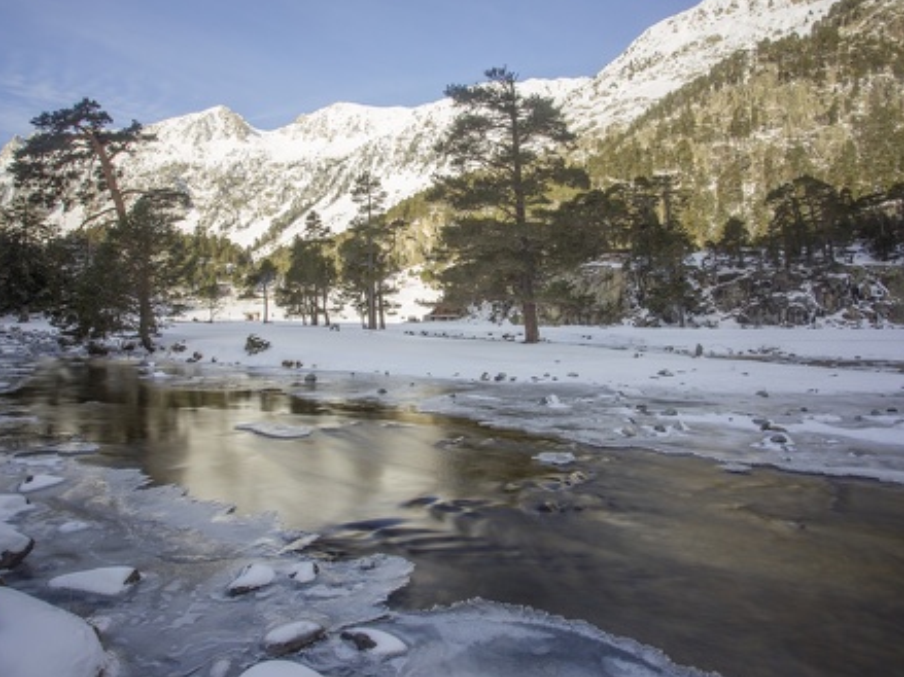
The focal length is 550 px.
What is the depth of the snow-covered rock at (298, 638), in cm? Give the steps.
Edges: (263, 647), (325, 627)
Actual span: about 37.9 cm
Span in the image = sqrt((325 - 263)^2 + (647 - 627)^2) = 65 px
Distance from the camera = focal length * actual span / span in the image = 550 * 37.9 / 65 = 320.7 cm
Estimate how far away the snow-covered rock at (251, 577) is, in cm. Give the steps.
Edges: (226, 587), (275, 570)
Actual span: about 37.5 cm
Span in the image = sqrt((275 - 226)^2 + (587 - 570)^2) = 52 px
Distance from the camera = focal length * actual span / span in the image = 550 * 37.5 / 52 = 396.6 cm
